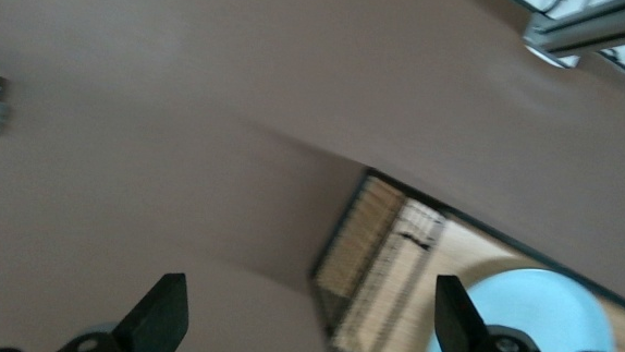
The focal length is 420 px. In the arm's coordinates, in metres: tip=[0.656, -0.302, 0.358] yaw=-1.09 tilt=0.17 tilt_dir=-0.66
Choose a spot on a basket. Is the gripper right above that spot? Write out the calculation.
Basket: at (383, 270)
Where the gripper would land: (284, 185)
Gap right in the image ~ 0.084 m
Gap up in the image ~ -0.062 m
Image right, in the arm's axes = (cos(yaw), sin(yaw)) = (cos(-1.09), sin(-1.09)) = (0.462, -0.887)
Image up, in the arm's axes = (-sin(yaw), cos(yaw)) = (0.887, 0.462)
Move = gap right * image right + gap up * image up = 0.084 * (0.462, -0.887) + (-0.062) * (0.887, 0.462) = (-0.016, -0.103) m
Goal = tip + move = (0.656, -0.302) + (-0.016, -0.103) = (0.640, -0.405) m
Distance to move = sqrt((-0.016)**2 + (-0.103)**2) = 0.104 m
Lined up (within 0.02 m)? 0.104 >= 0.02, so no
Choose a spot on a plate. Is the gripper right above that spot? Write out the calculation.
Plate: at (541, 314)
Where the gripper would land: (284, 185)
Gap right in the image ~ 0.237 m
Gap up in the image ~ -0.114 m
Image right, in the arm's axes = (cos(yaw), sin(yaw)) = (cos(-1.09), sin(-1.09)) = (0.462, -0.887)
Image up, in the arm's axes = (-sin(yaw), cos(yaw)) = (0.887, 0.462)
Move = gap right * image right + gap up * image up = 0.237 * (0.462, -0.887) + (-0.114) * (0.887, 0.462) = (0.008, -0.263) m
Goal = tip + move = (0.656, -0.302) + (0.008, -0.263) = (0.664, -0.565) m
Distance to move = sqrt(0.008**2 + (-0.263)**2) = 0.263 m
Lined up (within 0.02 m)? 0.263 >= 0.02, so no
